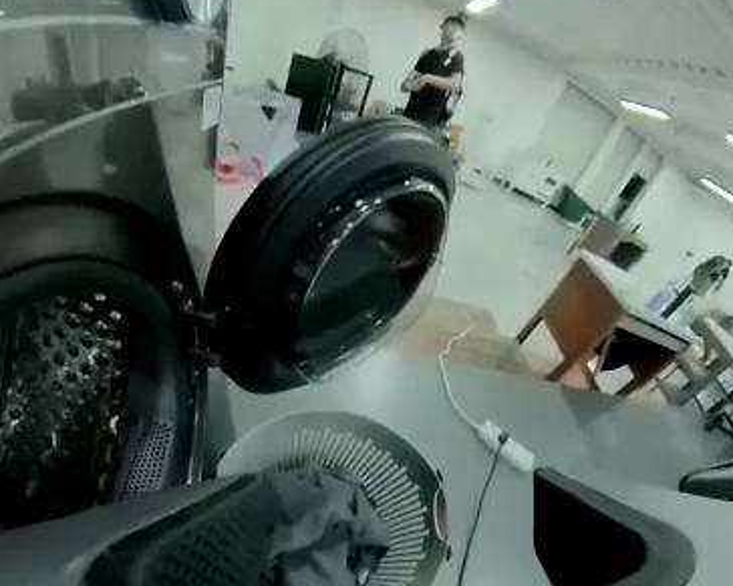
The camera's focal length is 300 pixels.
[INFO] range to pixel (605, 152): 16 ft.
[INFO] spatial distance pixel (365, 125) to pixel (605, 152): 24 ft.
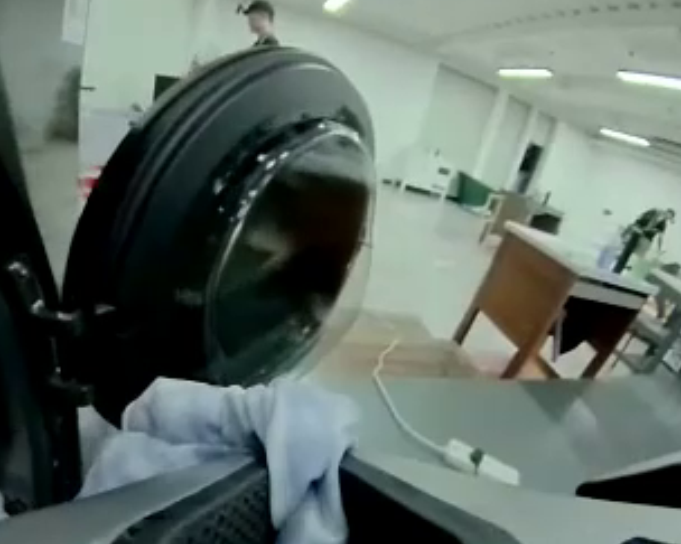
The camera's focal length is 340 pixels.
[INFO] range to pixel (413, 269): 9 ft.
[INFO] spatial distance pixel (126, 274) to pixel (413, 269): 9 ft.
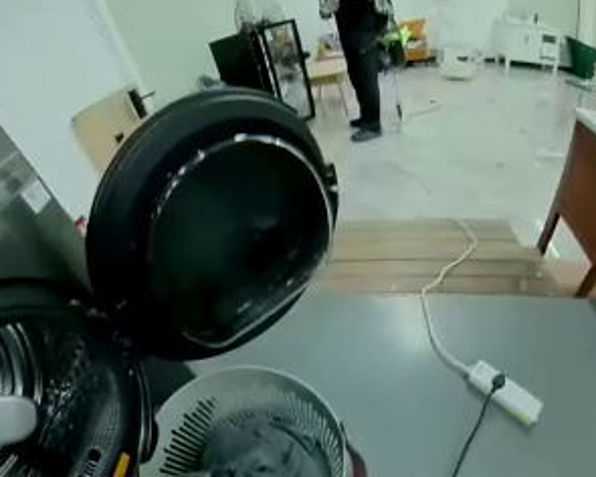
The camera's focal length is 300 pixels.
[INFO] range to pixel (473, 184): 6 ft.
[INFO] spatial distance pixel (473, 184) to pixel (265, 126): 6 ft.
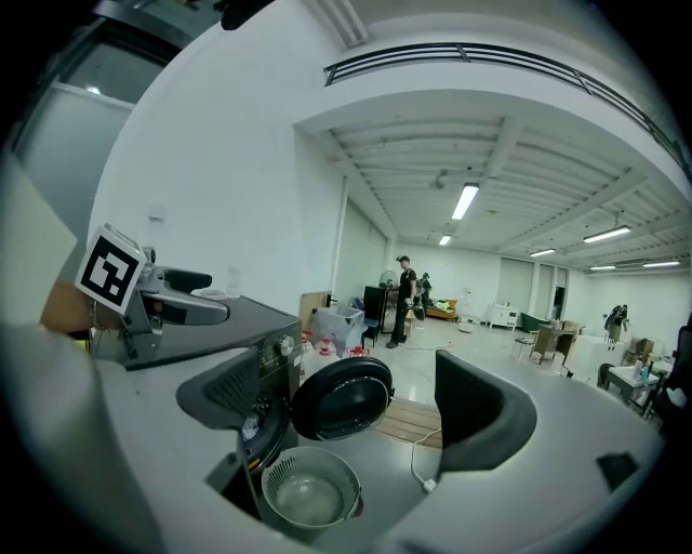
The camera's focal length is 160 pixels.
[INFO] range to pixel (268, 249): 4 ft.
[INFO] spatial distance pixel (434, 284) to pixel (269, 333): 19 ft.
